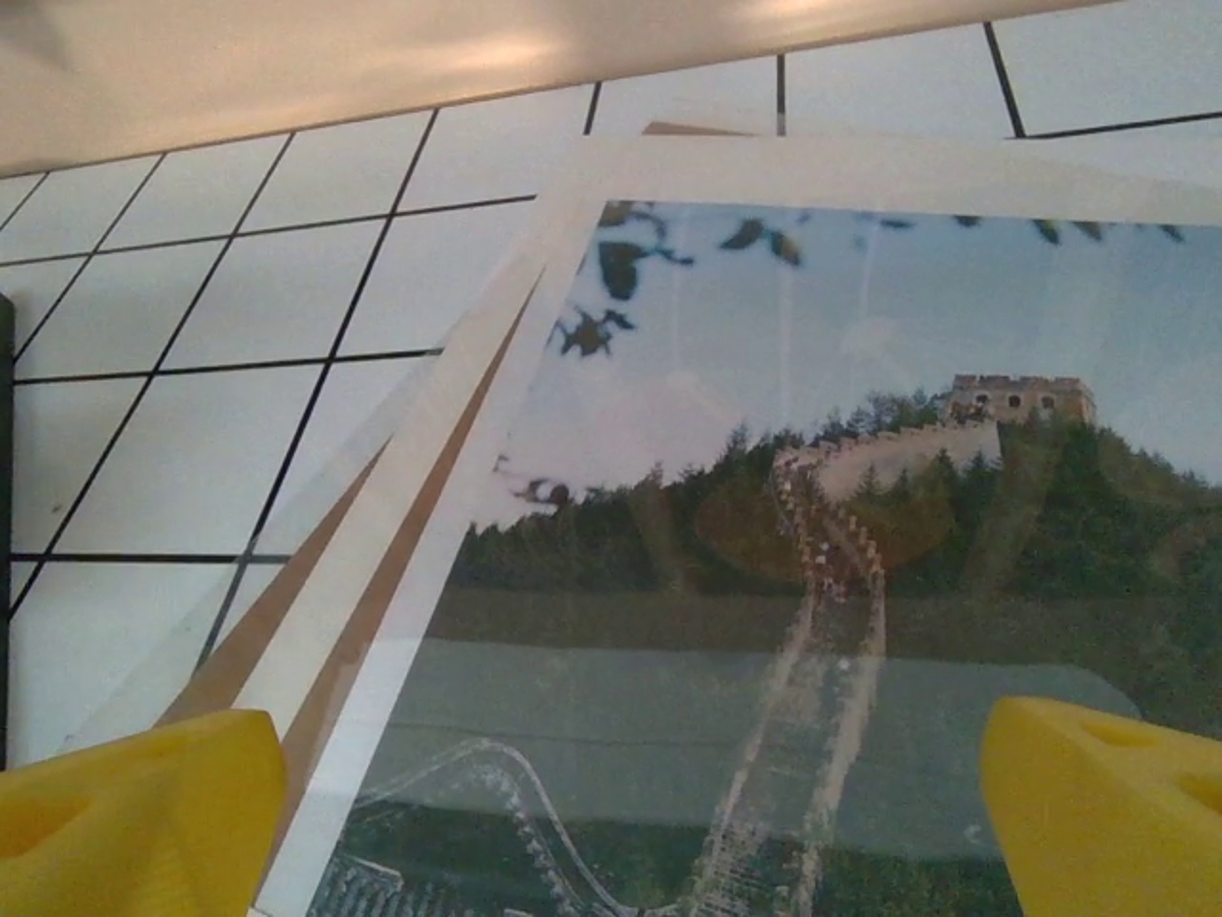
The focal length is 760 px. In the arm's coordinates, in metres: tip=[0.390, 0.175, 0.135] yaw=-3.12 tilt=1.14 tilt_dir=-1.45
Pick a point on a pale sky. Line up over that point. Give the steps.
Pale sky: at (753, 339)
Spot straight below the gripper: (735, 895)
Offset right in the picture ≈ 0.028 m
Offset up in the picture ≈ 0.183 m
Picture right, in the arm's axes = (cos(yaw), sin(yaw)) = (cos(-3.12), sin(-3.12)) = (-1.000, -0.022)
Picture up, in the arm's axes = (-sin(yaw), cos(yaw)) = (0.022, -1.000)
Move = offset right * picture right + offset up * picture up = 0.028 * (-1.000, -0.022) + 0.183 * (0.022, -1.000) = (-0.024, -0.184) m
Target = tip + move = (0.390, 0.175) + (-0.024, -0.184) = (0.366, -0.009) m
Distance to move = sqrt((-0.024)^2 + (-0.184)^2) = 0.186 m
Lined up to begin with (within 0.02 m)? 0.186 >= 0.02, so no
